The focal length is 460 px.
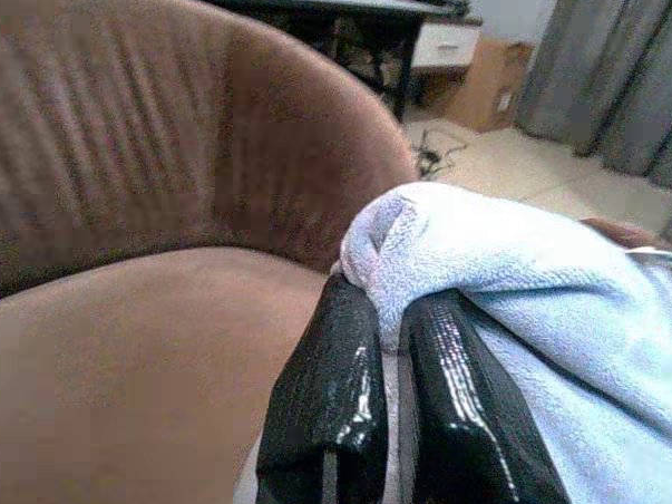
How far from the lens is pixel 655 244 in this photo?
0.423ft

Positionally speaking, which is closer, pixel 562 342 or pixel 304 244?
pixel 562 342

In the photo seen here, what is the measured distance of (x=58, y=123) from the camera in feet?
1.921

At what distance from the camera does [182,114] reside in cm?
66.7

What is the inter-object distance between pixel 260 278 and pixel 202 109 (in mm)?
267

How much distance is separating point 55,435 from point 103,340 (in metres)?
0.126

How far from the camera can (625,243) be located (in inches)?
4.98

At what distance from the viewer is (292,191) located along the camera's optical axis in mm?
701

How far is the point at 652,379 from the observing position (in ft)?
0.300

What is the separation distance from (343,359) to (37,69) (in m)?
0.675

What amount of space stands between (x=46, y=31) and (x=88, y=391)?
1.490 feet

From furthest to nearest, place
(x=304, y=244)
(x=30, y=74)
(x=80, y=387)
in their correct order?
(x=304, y=244), (x=30, y=74), (x=80, y=387)

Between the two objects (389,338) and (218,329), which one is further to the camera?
(218,329)

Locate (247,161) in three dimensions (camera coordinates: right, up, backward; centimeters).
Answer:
(-13.7, 14.1, -70.0)

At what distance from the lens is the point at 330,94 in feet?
2.201

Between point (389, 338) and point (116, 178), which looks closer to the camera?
point (389, 338)

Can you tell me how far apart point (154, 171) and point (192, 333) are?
26.3cm

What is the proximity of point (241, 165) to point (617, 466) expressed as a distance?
67.4 cm

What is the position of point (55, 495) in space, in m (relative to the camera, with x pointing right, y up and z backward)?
(-0.236, -0.204, -0.382)

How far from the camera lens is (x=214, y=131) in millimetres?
687

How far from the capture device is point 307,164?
2.238 ft

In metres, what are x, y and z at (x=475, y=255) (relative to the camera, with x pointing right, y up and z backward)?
(0.026, -0.001, -0.085)

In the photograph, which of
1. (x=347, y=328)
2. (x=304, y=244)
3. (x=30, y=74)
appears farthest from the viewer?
(x=304, y=244)
